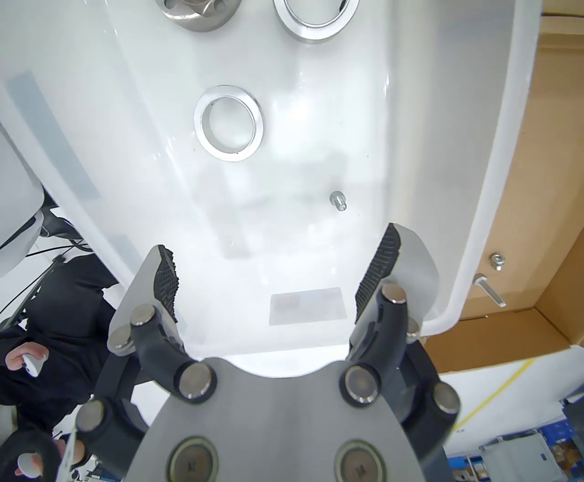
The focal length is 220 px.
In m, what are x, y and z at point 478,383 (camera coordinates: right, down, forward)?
(2.070, 1.520, 1.984)

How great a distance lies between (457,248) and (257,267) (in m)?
0.184

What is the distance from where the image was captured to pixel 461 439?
10.690ft

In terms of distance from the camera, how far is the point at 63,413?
68.6 centimetres

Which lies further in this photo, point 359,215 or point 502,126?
point 359,215

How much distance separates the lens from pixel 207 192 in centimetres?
19.7

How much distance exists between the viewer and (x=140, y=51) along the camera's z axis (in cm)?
14.0

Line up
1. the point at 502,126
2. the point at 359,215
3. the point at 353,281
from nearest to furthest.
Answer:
the point at 502,126, the point at 359,215, the point at 353,281

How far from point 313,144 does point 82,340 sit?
1034mm

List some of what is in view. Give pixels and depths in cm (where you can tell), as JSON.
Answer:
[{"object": "longer bolt", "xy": [491, 290], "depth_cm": 22.0}, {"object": "small bolt", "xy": [337, 200], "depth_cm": 18.1}, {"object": "tray", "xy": [510, 136]}, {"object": "nut", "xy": [497, 260], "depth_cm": 21.7}]

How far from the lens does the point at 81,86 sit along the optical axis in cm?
15.2

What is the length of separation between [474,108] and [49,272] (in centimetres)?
104.7

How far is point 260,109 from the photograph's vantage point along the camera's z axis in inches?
6.15

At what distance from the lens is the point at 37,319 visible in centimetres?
67.0

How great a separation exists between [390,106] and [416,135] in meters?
0.030

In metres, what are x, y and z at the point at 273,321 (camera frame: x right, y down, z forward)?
(-0.003, 0.071, 0.175)

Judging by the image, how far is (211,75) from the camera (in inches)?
5.76

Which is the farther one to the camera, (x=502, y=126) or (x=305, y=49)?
(x=305, y=49)
